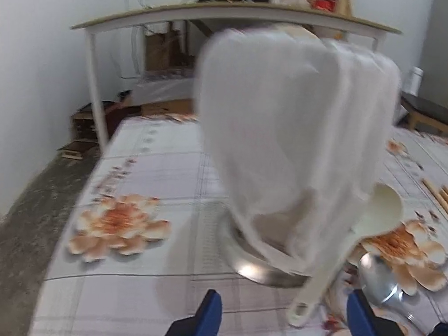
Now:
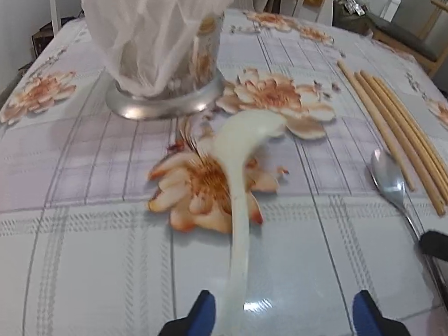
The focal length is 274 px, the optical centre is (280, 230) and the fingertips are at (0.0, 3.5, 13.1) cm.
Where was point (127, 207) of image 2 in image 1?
out of view
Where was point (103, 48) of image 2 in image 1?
[235, 206]
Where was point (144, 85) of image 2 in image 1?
[294, 258]
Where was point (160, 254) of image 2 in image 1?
out of view
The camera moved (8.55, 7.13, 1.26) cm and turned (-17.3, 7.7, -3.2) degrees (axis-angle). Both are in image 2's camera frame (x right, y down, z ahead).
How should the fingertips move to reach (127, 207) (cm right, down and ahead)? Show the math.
In image 1: out of view, so can't triangulate
Depth: about 15.3 cm
Right of the camera: about -9.7 cm
Down from the camera: about -1.5 cm
Offset = (right, down, depth) - fingertips = (-9.7, -1.5, 15.3) - (0.0, 3.5, 13.1) = (-9.7, -5.0, 2.2) cm
Is that point where the fingertips would close? no
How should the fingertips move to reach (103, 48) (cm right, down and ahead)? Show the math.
In image 1: (235, 206)
Lens distortion: too large to triangulate
Depth: about 13.0 cm
Right of the camera: about -12.7 cm
Down from the camera: about -13.0 cm
Offset = (right, down, depth) - fingertips = (-12.7, -13.0, 13.0) - (0.0, 3.5, 13.1) = (-12.7, -16.5, -0.1) cm
Is that point where the fingertips would close? no
